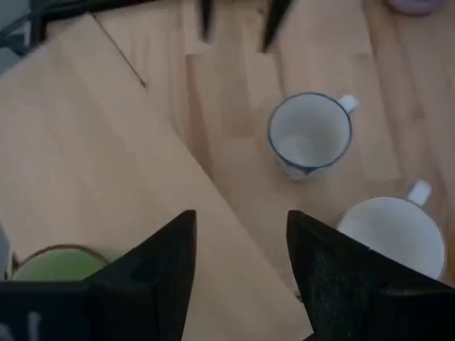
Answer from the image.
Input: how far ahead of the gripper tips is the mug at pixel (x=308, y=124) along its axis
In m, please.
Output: approx. 0.228 m
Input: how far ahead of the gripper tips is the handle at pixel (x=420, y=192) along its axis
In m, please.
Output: approx. 0.252 m
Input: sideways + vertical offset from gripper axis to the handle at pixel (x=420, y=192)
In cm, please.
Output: right: 23.9 cm, then down: 9.7 cm
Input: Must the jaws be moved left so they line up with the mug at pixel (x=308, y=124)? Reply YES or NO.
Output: NO
